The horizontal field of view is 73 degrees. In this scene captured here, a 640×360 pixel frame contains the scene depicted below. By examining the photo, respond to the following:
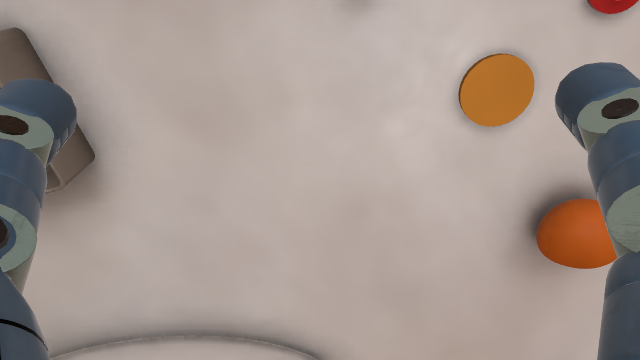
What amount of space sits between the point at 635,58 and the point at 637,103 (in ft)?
0.99

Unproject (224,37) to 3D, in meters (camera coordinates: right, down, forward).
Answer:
(-0.070, -0.104, 0.319)

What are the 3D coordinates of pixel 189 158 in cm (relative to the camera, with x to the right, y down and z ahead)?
(-10.9, -1.8, 36.3)

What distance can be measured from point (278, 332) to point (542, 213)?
11.08 inches

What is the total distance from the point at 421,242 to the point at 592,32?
213 millimetres

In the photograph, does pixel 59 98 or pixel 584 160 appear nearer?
pixel 59 98

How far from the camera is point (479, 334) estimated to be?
45.7 cm

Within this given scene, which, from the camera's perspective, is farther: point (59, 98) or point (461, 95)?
point (461, 95)

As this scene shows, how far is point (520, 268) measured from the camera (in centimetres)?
41.7

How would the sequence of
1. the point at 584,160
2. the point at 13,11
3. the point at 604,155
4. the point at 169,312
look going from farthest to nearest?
1. the point at 169,312
2. the point at 584,160
3. the point at 13,11
4. the point at 604,155

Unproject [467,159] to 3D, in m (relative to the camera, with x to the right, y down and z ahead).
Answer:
(0.123, -0.017, 0.365)

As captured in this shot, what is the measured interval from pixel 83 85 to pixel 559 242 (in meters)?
0.39

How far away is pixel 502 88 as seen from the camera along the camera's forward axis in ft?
1.09

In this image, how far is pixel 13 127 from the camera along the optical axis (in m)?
0.09

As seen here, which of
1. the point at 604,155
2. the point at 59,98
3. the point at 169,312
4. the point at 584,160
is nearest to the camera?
the point at 604,155

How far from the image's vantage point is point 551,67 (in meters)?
0.33

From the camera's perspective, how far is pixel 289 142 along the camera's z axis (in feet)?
1.17

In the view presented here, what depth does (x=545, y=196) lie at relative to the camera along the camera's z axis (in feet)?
1.25

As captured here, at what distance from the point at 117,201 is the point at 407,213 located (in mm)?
255

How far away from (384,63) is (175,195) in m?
0.21

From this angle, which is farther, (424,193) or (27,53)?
(424,193)

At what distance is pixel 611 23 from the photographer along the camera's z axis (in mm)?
316

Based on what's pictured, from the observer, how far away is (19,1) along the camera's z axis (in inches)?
12.08
